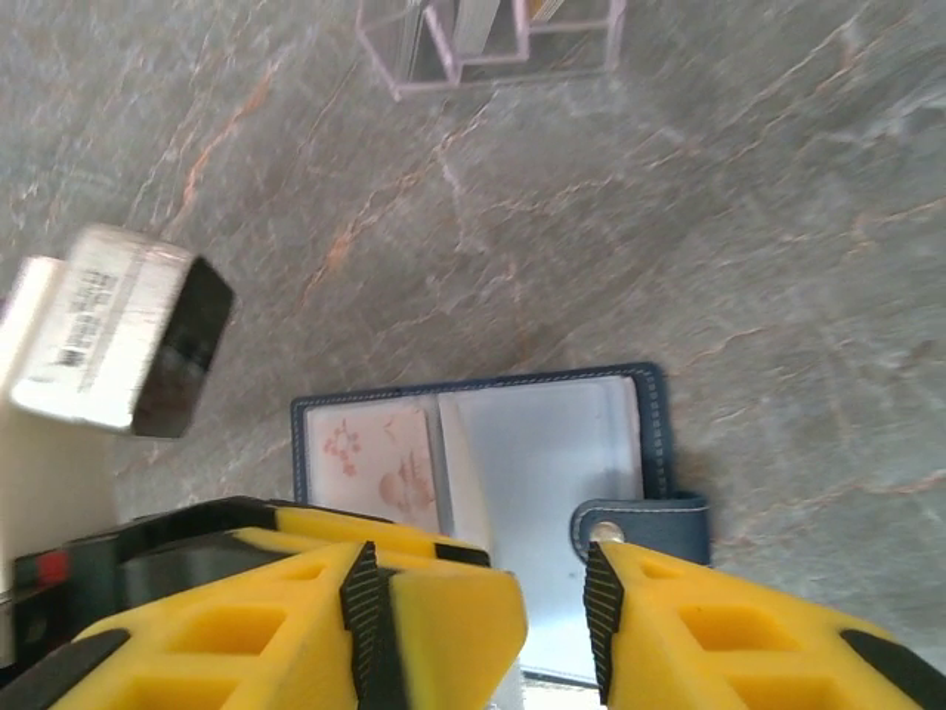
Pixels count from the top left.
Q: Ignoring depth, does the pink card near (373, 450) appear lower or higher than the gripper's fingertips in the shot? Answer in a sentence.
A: The pink card near (373, 450) is higher in the shot.
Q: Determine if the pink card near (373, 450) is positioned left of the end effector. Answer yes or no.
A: Yes
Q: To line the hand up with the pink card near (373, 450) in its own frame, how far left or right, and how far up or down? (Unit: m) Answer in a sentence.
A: The sideways and vertical offset from the gripper's axis to the pink card near (373, 450) is 0.043m to the left and 0.066m down.
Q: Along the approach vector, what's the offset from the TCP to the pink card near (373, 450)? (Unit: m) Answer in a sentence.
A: For the fingertips to be even with the pink card near (373, 450), the arm must advance 0.124m.
